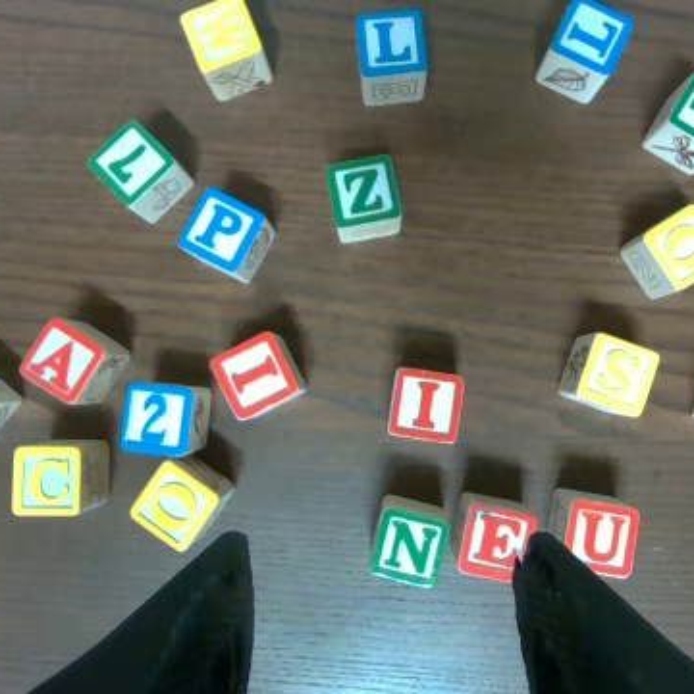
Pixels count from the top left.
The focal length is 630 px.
Left/right offset of the green cube at column 365, row 195 with respect to the end effector?

left: 6 mm

how far is the yellow cube at column 186, row 494 off the gripper centerline, left or right?

left: 83 mm

how far ahead of the gripper tips is the yellow cube at column 186, row 494 along its axis

144 mm

